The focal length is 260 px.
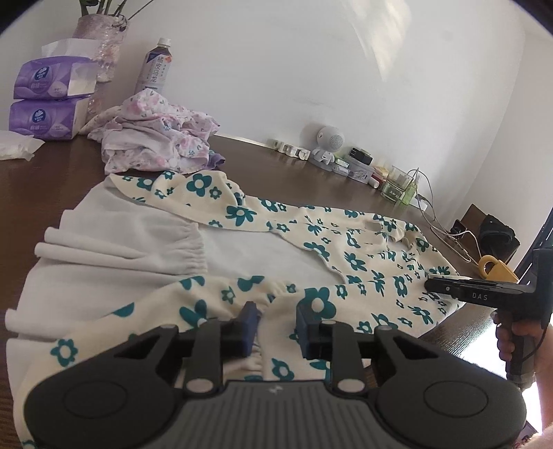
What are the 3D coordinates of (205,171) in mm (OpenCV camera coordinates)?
(-77, -85, 263)

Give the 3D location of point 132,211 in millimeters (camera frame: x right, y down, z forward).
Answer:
(-126, -34, 199)

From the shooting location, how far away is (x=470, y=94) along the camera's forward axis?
33.22 inches

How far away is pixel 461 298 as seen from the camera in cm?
24.6

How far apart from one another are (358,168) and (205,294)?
78.7 centimetres

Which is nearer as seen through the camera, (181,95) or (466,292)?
(466,292)

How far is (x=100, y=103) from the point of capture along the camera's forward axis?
15.82 inches

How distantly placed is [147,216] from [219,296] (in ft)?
0.34

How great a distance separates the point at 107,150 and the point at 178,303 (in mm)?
244

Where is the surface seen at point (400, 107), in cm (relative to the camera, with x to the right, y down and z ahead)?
(47.4, -54.1, 78.7)

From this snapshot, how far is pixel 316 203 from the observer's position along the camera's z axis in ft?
1.45

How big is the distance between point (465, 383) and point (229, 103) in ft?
2.31

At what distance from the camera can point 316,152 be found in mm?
746

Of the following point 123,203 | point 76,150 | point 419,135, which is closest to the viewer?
point 123,203

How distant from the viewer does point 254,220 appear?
26.7 centimetres

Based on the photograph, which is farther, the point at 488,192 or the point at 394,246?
the point at 488,192

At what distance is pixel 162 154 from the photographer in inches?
11.95

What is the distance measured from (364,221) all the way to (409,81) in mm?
753

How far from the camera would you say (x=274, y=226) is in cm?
28.8

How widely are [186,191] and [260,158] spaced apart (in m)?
0.35

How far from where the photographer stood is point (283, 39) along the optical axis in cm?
51.1

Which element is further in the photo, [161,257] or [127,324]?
[161,257]

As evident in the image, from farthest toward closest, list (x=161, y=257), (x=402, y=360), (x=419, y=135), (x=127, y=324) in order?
1. (x=419, y=135)
2. (x=161, y=257)
3. (x=127, y=324)
4. (x=402, y=360)
